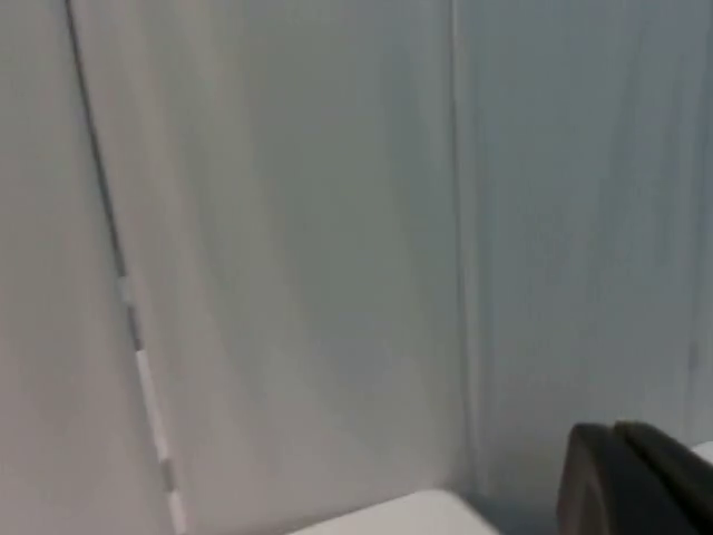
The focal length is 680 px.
Ranking the spot at (662, 492) and the spot at (491, 262) by depth, the farther comes out as the spot at (491, 262).
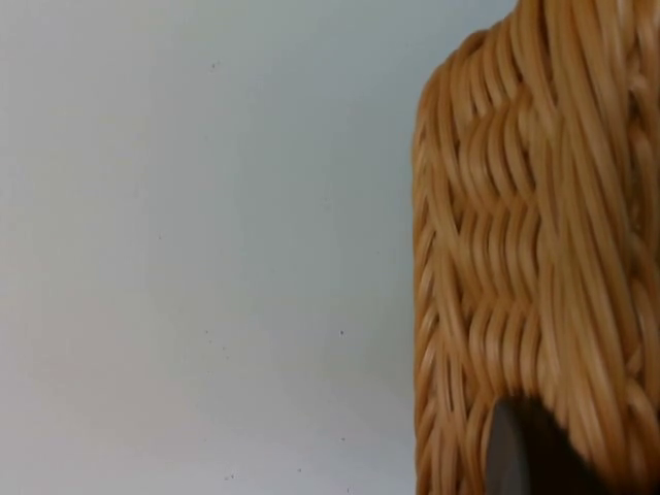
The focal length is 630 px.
Ranking the spot at (553, 134) and the spot at (321, 336) by depth, the farther comes out as the spot at (321, 336).
